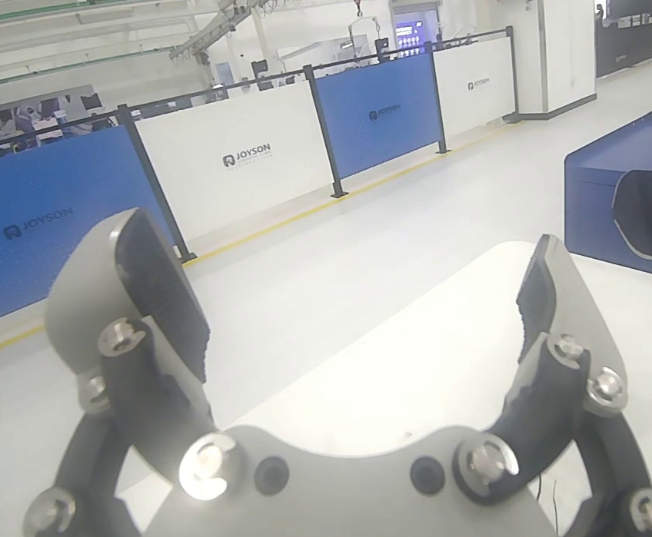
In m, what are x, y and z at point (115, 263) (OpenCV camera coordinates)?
(-0.048, -0.001, 0.088)

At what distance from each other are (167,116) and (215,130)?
0.35 metres

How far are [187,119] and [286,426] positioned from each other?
105.66 inches

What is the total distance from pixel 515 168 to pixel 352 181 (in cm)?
156.8

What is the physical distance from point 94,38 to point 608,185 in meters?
6.08

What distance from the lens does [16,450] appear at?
1656 mm

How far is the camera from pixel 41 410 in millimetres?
1851

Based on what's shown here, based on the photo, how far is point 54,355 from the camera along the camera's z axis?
226.9cm

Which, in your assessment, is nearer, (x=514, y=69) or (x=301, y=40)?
(x=514, y=69)

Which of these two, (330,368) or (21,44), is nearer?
(330,368)

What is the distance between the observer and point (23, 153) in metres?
2.29

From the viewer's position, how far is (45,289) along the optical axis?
263.7 centimetres

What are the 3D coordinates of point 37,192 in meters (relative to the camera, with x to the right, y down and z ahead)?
(-1.860, -0.484, 2.399)

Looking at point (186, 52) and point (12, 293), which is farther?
point (186, 52)

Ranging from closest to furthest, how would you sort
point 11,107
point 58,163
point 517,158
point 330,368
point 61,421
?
point 330,368, point 61,421, point 58,163, point 517,158, point 11,107

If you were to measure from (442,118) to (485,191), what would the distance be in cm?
139.6

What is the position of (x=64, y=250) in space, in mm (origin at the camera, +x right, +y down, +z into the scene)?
(-1784, -126, 2605)

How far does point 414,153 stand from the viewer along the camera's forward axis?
3.96 metres

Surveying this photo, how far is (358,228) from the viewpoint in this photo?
9.101 ft

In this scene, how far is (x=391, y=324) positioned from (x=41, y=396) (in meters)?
2.09

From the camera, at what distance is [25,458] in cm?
160.5

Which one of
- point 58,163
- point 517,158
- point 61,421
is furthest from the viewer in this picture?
point 517,158

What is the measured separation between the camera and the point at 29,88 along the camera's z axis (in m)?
4.47
